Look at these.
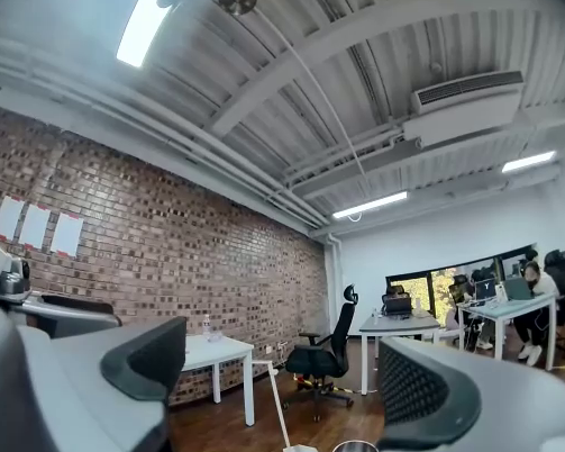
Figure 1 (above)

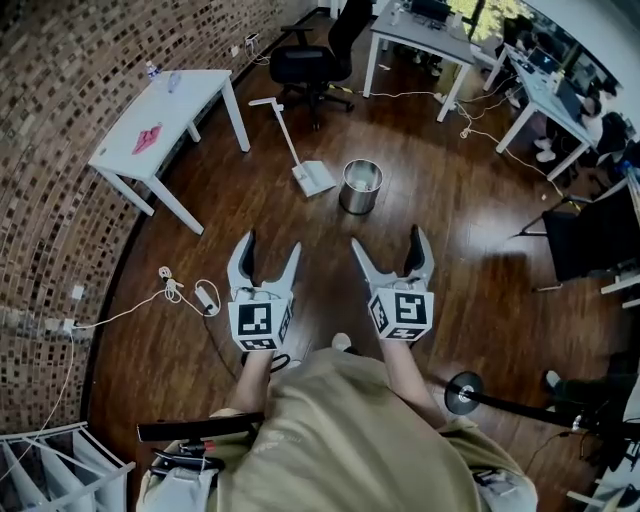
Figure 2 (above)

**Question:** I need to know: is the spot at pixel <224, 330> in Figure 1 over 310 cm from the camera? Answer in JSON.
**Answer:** {"answer": false}

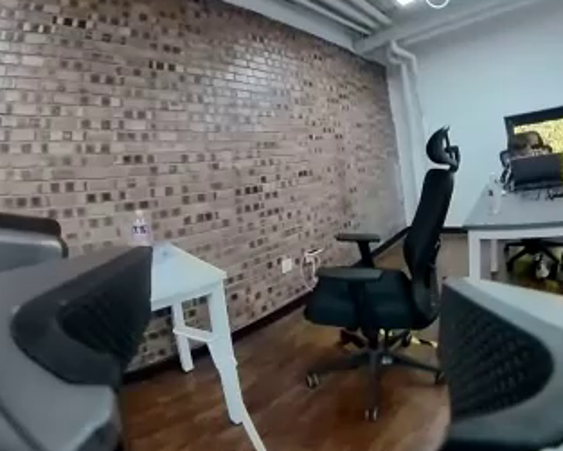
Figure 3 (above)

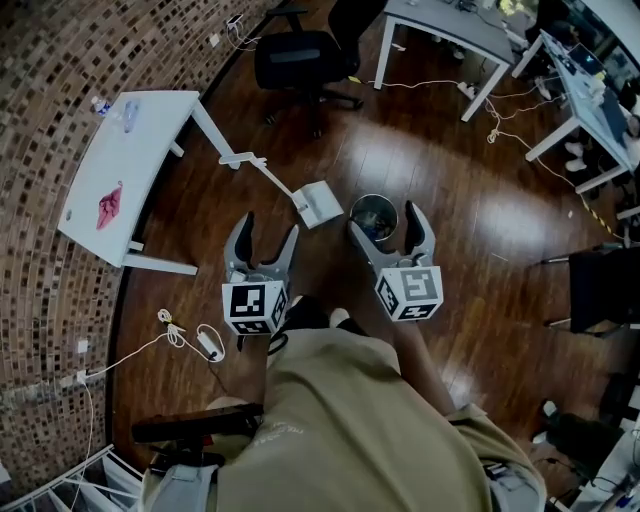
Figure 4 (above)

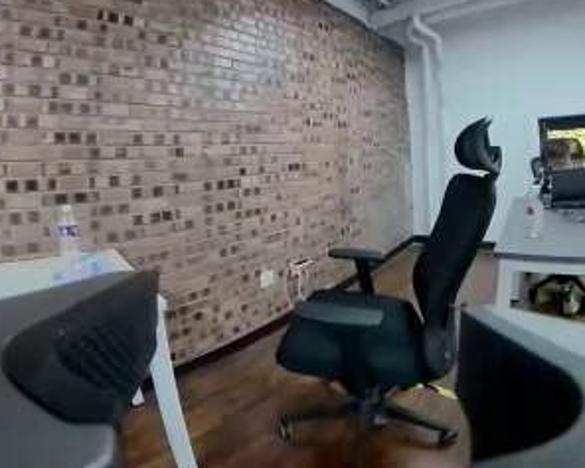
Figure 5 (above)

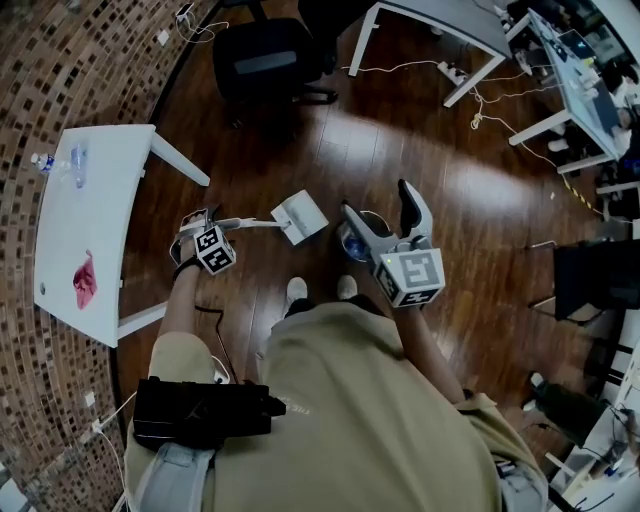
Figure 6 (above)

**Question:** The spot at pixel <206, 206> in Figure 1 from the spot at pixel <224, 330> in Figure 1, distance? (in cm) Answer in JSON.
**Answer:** {"answer_cm": 141}

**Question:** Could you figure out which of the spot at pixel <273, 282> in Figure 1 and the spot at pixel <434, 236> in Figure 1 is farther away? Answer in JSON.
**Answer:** {"answer": "spot at pixel <434, 236> in Figure 1"}

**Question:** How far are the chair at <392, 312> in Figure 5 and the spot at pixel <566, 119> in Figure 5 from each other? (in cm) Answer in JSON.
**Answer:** {"answer_cm": 262}

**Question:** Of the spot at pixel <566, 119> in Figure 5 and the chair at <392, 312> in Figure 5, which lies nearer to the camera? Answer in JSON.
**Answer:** {"answer": "chair at <392, 312> in Figure 5"}

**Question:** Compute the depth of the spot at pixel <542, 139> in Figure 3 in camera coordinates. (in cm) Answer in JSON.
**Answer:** {"answer_cm": 185}

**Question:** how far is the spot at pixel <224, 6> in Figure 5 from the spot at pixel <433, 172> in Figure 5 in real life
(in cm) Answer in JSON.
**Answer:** {"answer_cm": 249}

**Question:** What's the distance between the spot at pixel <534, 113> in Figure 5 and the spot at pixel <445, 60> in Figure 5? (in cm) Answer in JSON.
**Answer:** {"answer_cm": 108}

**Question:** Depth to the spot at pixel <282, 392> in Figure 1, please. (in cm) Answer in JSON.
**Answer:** {"answer_cm": 139}

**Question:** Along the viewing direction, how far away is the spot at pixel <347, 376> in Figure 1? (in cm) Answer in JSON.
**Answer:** {"answer_cm": 167}

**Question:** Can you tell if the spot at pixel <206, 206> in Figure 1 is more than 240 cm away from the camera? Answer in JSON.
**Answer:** {"answer": false}

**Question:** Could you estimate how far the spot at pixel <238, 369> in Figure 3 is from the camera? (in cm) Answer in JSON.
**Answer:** {"answer_cm": 161}

